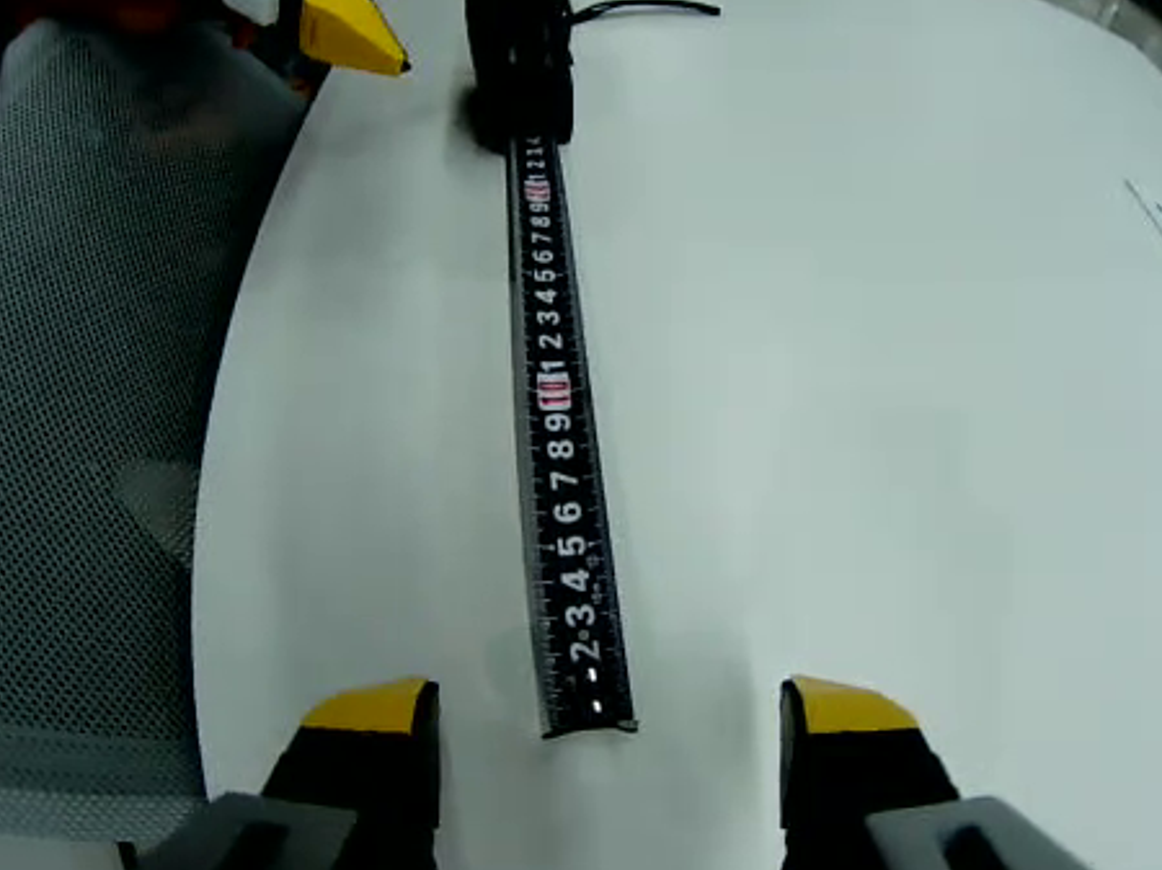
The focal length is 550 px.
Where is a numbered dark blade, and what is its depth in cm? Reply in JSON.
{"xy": [561, 486], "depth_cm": 15.9}
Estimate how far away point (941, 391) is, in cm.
18.1
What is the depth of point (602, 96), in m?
0.260
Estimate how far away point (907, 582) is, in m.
0.155
